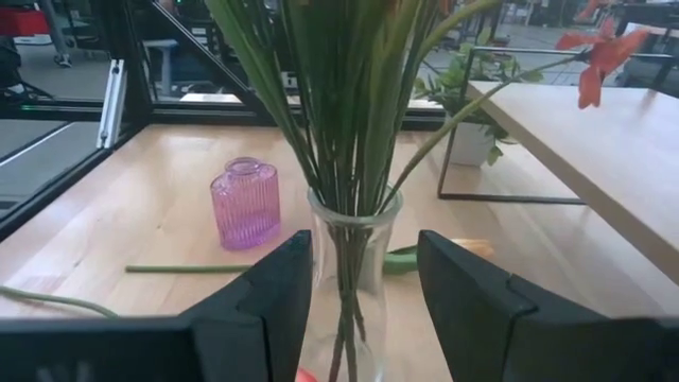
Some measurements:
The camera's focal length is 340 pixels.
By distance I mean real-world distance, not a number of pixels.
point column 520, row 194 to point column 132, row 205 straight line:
0.477 metres.
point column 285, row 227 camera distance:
0.370 metres.
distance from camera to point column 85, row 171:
0.457 metres.
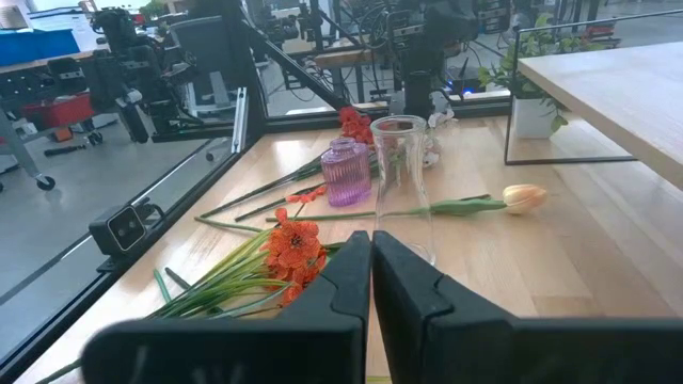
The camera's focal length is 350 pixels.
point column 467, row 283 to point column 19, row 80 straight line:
3.683 metres.
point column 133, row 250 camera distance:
0.414 metres.
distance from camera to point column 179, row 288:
0.351 metres.
